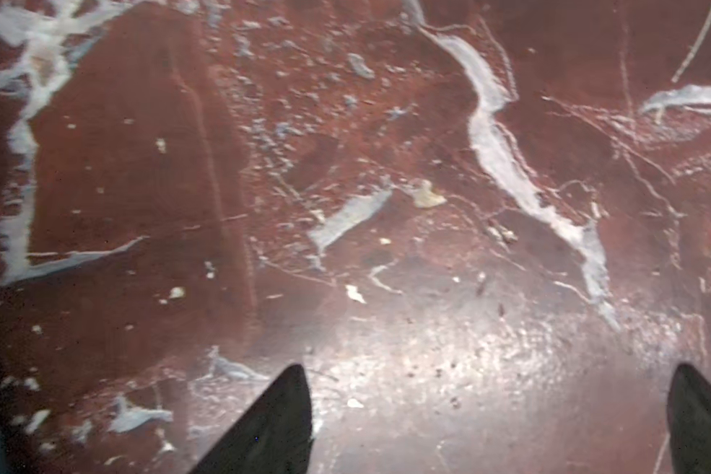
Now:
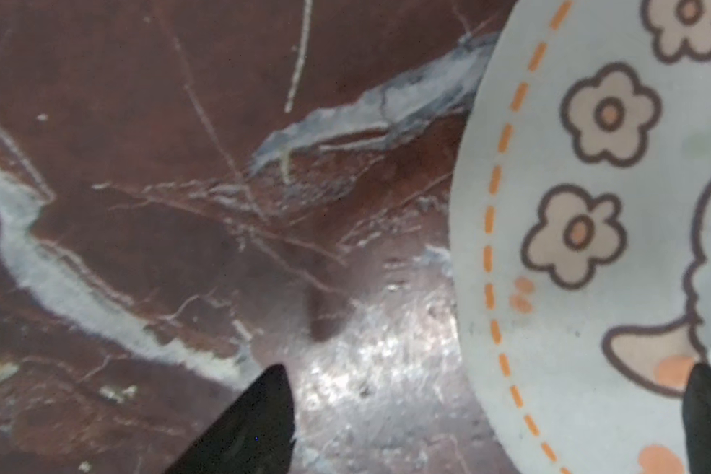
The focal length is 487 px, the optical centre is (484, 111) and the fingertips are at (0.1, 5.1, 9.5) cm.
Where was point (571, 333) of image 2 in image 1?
out of view
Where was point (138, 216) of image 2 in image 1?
[561, 122]
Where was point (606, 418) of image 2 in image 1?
out of view
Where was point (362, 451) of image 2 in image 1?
[640, 311]
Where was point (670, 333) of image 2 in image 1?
out of view
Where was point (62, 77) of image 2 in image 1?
[552, 30]
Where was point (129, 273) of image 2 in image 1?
[541, 155]
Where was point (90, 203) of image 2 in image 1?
[536, 107]
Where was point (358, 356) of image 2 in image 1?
[661, 245]
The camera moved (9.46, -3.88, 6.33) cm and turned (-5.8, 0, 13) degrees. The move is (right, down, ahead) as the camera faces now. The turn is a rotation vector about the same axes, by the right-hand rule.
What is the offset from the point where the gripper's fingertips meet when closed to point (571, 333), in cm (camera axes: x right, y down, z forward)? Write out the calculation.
In image 1: out of view, so can't triangulate
Estimated depth: about 10.4 cm
Right of the camera: about 1.9 cm
Down from the camera: about 4.4 cm
Offset = (right, down, depth) - fingertips = (1.9, 4.4, 10.4) - (0.1, 5.1, 9.5) = (1.8, -0.7, 0.9) cm
Is that point where the fingertips would close? maybe
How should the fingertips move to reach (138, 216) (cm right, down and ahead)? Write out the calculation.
In image 1: (561, 122)
Lens distortion: small
Corrected for the turn = (561, 122) rotated by (5.8, 0, -13) degrees = (556, 55)
Disparity in x = 556 - 138 = 418 px
Pixels from centre = 556 - 484 = 72 px
Depth = (focal length * move right - pixels from centre * move ahead) / disparity = (487 * 9.46 - 72 * 6.33) / 418 = (4607.02 - 455.76) / 418 = 4151.26 / 418 = 9.9 cm
Right of the camera = (x - centre x) * depth / focal length = (138 - 484) * 9.9 / 487 = -7.0 cm
Down from the camera = (y - centre y) * depth / focal length = (216 - 111) * 9.9 / 487 = 2.1 cm
Offset = (right, down, depth) - fingertips = (-7.0, 2.1, 9.9) - (0.1, 5.1, 9.5) = (-7.1, -3.0, 0.4) cm
Is that point where the fingertips would close? no
